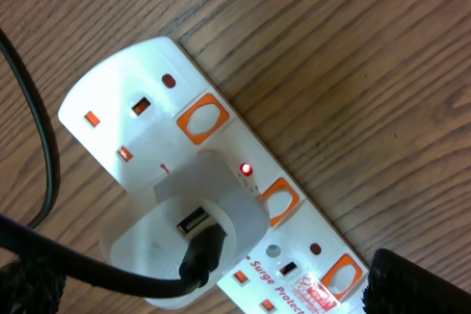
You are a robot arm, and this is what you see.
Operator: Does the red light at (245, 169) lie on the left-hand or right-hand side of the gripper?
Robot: right
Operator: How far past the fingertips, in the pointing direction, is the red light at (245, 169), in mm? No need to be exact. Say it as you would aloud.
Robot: fifty-eight millimetres
